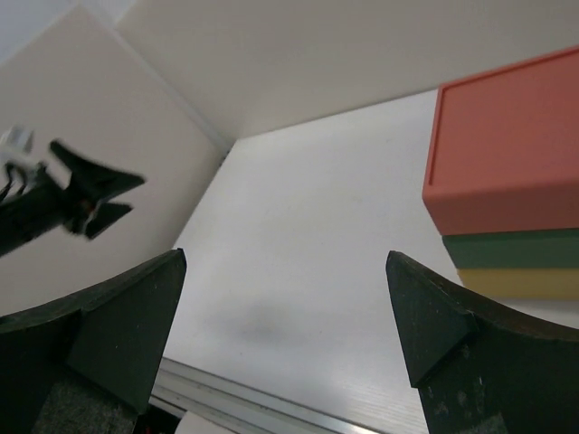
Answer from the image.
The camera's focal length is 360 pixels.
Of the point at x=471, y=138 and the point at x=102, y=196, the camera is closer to the point at x=471, y=138.
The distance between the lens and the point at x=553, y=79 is 36 centimetres.
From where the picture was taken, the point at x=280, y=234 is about 78 centimetres away.
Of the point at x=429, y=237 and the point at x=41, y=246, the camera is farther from the point at x=41, y=246.
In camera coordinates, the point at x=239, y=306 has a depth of 71 centimetres.
